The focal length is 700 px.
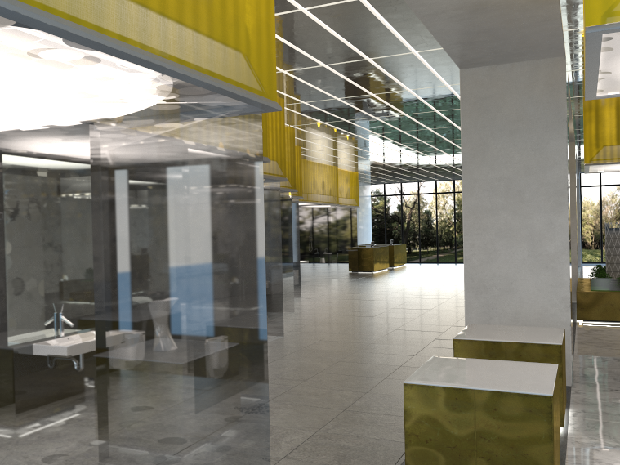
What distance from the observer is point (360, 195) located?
2012 inches

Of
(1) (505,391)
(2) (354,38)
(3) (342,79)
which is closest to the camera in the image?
(1) (505,391)

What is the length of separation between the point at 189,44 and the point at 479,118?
825cm

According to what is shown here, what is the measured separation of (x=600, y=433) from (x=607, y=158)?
11.5 metres

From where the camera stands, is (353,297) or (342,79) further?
(353,297)

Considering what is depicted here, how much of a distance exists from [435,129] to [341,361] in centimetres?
1251

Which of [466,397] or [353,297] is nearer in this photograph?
[466,397]

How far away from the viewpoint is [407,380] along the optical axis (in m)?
7.09

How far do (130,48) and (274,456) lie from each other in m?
5.35

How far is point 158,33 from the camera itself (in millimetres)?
4991

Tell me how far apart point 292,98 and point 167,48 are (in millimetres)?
12582

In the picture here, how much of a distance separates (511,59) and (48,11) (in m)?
9.78

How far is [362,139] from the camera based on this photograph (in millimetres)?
26344

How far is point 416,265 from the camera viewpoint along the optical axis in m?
50.4

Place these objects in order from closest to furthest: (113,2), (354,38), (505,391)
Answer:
1. (113,2)
2. (505,391)
3. (354,38)

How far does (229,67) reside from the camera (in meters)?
6.09

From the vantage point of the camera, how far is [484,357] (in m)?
9.72

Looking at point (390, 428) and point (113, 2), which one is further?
point (390, 428)

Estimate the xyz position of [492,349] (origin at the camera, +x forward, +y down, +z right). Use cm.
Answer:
(970, 153, 231)

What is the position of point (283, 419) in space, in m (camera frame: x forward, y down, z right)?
(9.81, 2.62, -0.40)

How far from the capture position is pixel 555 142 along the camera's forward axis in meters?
12.3

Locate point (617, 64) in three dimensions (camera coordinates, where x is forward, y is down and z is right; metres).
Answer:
(7.32, -1.59, 2.86)

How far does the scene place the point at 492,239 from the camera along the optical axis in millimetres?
12682
